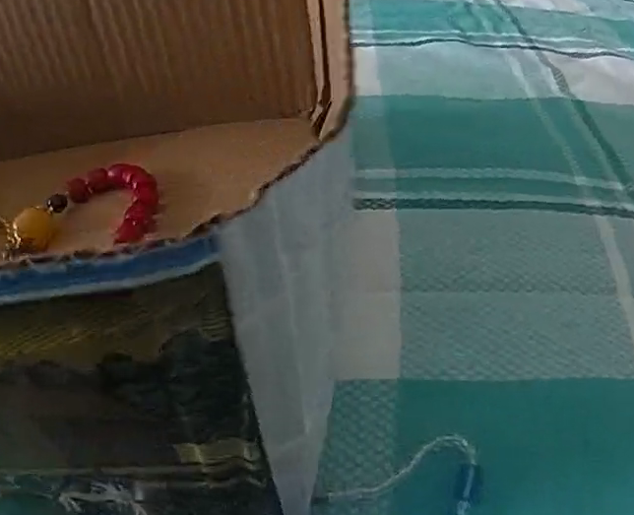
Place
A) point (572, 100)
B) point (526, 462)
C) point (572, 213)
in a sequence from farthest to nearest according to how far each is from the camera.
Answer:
point (572, 100) → point (572, 213) → point (526, 462)

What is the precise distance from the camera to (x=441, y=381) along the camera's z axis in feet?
0.516

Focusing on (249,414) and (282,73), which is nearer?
(249,414)

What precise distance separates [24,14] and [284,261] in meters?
0.218

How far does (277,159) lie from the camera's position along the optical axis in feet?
0.788

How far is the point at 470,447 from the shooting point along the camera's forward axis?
14.1 centimetres

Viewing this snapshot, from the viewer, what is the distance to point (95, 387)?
89 mm

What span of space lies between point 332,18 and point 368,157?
0.354 feet

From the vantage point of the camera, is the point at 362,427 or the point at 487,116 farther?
the point at 487,116

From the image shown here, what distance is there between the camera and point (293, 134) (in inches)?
10.05

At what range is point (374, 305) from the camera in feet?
0.591

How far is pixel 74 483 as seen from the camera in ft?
0.366

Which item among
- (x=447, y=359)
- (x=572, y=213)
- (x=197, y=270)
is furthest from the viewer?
(x=572, y=213)

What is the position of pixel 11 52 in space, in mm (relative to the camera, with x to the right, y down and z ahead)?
(-132, -102, 242)

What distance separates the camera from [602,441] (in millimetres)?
139

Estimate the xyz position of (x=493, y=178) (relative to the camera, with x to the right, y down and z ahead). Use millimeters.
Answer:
(68, -33, 228)

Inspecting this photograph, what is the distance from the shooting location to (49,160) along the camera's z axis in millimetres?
270

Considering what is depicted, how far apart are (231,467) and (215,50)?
0.633ft

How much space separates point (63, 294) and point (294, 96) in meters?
0.204

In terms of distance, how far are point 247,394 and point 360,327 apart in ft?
0.278

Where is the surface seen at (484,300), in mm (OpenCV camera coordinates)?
(51, 11, 179)
